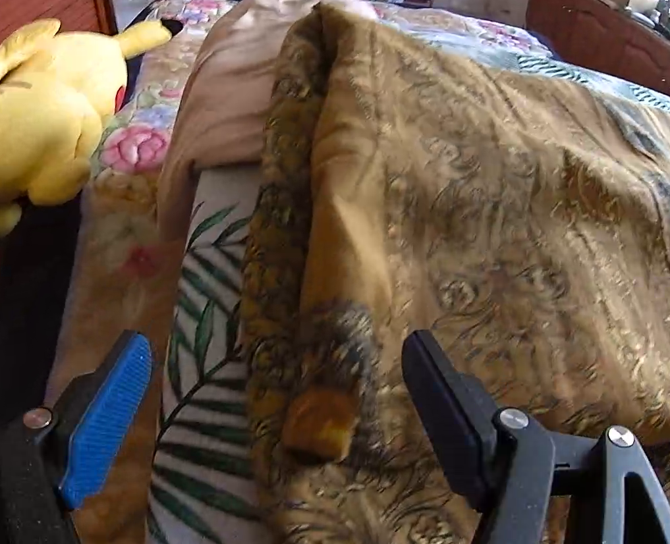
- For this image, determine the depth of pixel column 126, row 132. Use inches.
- 21.7 in
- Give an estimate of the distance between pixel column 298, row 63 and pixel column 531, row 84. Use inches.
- 7.0 in
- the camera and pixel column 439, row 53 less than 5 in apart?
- no
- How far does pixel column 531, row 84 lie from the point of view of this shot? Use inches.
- 10.0 in
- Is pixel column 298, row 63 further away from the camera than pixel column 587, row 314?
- yes
